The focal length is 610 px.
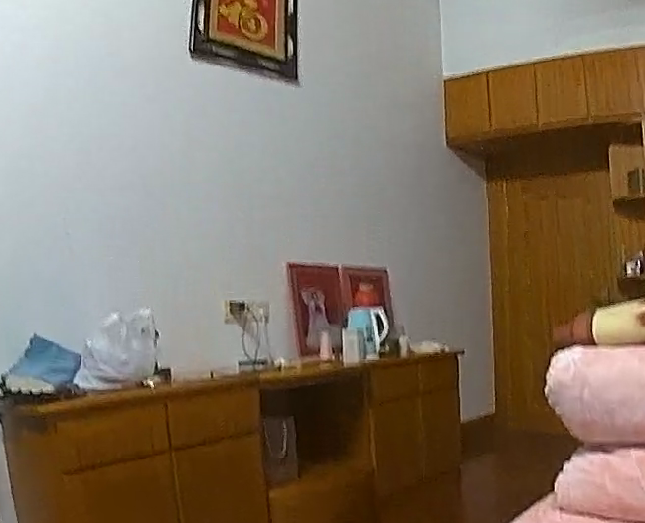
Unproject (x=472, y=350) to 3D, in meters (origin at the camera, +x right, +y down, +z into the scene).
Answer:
(1.012, 0.597, 4.011)

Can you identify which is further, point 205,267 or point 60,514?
point 205,267

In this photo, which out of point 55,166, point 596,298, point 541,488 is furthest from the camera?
point 596,298

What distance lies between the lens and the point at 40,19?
2.007m

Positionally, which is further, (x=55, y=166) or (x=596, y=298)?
(x=596, y=298)

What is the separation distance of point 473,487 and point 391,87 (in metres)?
2.352

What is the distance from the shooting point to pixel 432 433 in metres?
2.788

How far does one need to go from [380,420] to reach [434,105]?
2299 mm

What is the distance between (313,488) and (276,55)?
80.04 inches

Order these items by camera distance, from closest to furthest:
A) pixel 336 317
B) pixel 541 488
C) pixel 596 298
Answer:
pixel 541 488
pixel 336 317
pixel 596 298

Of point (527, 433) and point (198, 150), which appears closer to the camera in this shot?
point (198, 150)

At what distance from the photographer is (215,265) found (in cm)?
255.7

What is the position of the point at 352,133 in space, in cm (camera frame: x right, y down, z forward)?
(13.9, -70.4, 330.4)

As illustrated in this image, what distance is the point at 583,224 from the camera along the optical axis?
379.8cm

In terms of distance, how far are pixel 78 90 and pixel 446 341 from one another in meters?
2.670

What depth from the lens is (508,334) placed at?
13.470ft

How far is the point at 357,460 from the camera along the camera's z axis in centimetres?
245.3

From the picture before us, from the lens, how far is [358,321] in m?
2.637

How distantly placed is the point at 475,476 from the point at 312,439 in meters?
0.920

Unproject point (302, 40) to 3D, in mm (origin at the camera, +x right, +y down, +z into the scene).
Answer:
(-149, -1167, 3066)

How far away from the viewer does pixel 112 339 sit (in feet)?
5.868

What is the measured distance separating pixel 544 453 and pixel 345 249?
5.283 ft

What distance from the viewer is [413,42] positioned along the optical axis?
3.826 meters
